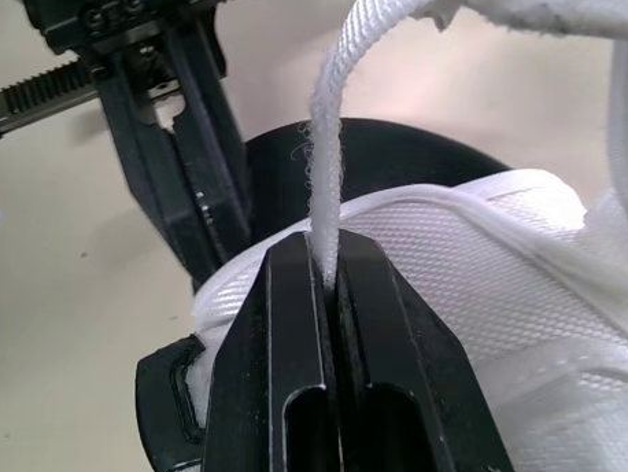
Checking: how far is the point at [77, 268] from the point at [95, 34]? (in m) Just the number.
0.093
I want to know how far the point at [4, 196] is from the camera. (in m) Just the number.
0.196
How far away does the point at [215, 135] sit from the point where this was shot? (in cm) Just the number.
12.7
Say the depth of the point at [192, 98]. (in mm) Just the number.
126
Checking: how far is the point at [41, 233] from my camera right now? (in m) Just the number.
0.189
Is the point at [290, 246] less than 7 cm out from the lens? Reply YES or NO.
NO
